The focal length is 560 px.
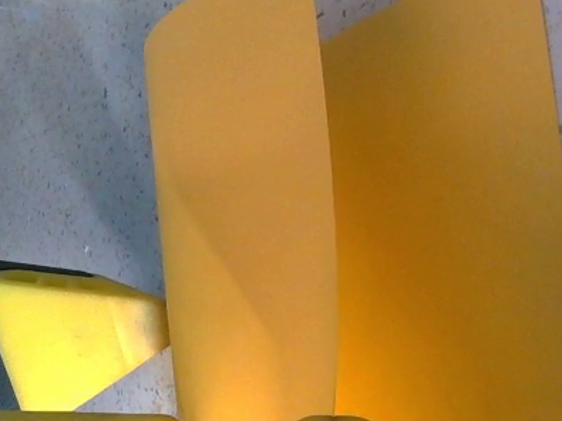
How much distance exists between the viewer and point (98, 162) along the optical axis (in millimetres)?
275

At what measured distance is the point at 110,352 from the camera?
0.192 m

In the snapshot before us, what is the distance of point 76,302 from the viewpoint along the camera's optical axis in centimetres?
18.8

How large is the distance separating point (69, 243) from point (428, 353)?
238 mm

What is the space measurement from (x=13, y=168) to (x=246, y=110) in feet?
1.068

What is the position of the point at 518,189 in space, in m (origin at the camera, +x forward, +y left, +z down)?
(0.104, -0.046, -0.004)

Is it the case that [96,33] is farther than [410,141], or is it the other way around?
[96,33]

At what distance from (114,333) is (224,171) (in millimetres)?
88

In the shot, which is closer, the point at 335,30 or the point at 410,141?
the point at 410,141

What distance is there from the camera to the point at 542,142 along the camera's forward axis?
0.100 meters

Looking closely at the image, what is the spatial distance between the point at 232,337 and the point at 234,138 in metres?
0.046

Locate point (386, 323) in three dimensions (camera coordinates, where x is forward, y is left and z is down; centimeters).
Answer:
(12.9, -2.5, 2.7)

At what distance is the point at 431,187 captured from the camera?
0.120m

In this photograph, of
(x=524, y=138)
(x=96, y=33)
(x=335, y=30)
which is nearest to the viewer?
(x=524, y=138)

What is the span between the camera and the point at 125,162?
0.250 metres

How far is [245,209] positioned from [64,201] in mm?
215

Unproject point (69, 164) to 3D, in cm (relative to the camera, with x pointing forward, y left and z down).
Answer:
(30.9, 11.3, -2.4)

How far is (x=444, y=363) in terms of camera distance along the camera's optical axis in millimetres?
116

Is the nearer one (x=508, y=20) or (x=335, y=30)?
(x=508, y=20)

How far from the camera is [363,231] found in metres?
0.135

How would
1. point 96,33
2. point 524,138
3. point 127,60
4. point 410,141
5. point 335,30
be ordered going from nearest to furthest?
point 524,138, point 410,141, point 335,30, point 127,60, point 96,33

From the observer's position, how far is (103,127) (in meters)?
0.271

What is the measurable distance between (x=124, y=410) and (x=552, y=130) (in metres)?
0.216
